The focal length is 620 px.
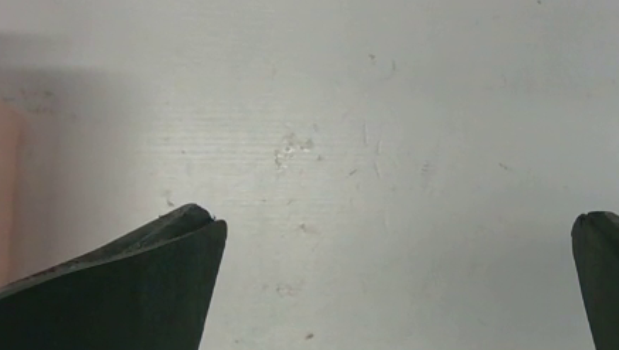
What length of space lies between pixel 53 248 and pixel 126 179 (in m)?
0.068

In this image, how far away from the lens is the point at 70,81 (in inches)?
17.98

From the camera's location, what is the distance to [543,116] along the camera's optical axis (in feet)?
1.361

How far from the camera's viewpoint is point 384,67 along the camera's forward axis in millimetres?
430

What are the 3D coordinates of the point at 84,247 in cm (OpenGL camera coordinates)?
(-15.1, -4.9, -45.1)

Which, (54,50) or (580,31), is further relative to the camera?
(54,50)

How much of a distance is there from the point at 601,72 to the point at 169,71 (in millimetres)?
307

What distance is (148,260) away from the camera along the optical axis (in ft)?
0.380

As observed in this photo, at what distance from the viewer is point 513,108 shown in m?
0.418

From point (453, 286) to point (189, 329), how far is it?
31.2cm

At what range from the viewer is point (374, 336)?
0.425 metres

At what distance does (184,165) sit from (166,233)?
0.322 m

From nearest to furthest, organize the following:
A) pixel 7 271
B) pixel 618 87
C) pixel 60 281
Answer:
pixel 60 281, pixel 618 87, pixel 7 271

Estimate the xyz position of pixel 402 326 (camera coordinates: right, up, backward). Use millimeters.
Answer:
(66, -104, -423)

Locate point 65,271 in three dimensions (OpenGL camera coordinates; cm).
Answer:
(-3.8, -1.5, -10.6)

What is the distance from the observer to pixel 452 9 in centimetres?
42.5

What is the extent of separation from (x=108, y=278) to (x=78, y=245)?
0.371 m

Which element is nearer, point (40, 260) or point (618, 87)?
point (618, 87)

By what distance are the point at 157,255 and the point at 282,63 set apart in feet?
1.089

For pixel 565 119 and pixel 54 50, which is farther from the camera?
pixel 54 50

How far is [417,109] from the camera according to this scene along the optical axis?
0.426 meters

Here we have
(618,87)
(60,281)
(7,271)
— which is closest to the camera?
(60,281)

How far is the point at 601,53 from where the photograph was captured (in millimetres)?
411
